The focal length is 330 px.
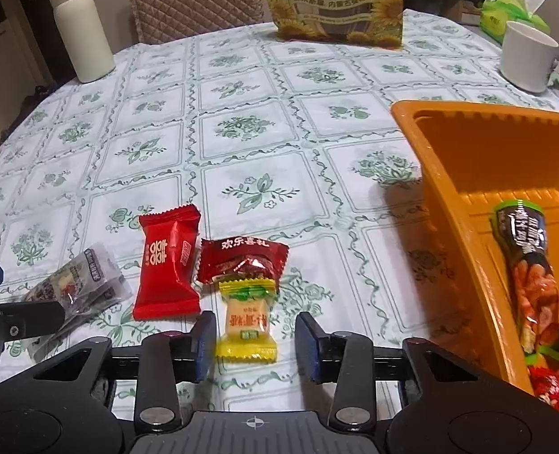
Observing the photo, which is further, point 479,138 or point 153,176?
point 153,176

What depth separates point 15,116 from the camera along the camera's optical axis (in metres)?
1.926

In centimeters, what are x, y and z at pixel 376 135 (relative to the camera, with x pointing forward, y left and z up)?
(27.8, -8.6, 8.0)

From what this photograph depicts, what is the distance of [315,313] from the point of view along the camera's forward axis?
18.1 cm

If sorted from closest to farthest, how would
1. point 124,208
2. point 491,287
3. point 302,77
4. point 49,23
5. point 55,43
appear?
point 491,287 → point 124,208 → point 302,77 → point 49,23 → point 55,43

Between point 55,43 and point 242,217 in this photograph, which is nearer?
point 242,217

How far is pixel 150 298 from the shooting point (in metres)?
0.182

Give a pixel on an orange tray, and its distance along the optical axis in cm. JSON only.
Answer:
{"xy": [475, 181], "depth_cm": 22.1}

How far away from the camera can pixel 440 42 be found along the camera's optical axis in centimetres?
44.2

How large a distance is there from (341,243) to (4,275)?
0.273m

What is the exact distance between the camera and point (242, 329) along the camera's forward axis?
16.7 centimetres

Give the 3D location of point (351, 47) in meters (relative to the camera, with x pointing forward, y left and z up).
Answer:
(0.422, -0.107, 0.256)

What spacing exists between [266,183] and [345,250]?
81 mm

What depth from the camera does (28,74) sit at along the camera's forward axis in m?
2.065

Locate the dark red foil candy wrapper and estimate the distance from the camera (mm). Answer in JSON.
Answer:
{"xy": [241, 262], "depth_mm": 188}

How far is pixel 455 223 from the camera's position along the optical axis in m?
0.133

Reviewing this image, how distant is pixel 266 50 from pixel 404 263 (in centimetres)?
36.3

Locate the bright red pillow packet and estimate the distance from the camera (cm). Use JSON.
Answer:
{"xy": [165, 260], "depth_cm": 17.8}

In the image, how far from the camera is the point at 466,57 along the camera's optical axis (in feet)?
1.327

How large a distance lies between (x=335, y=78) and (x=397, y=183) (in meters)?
0.182
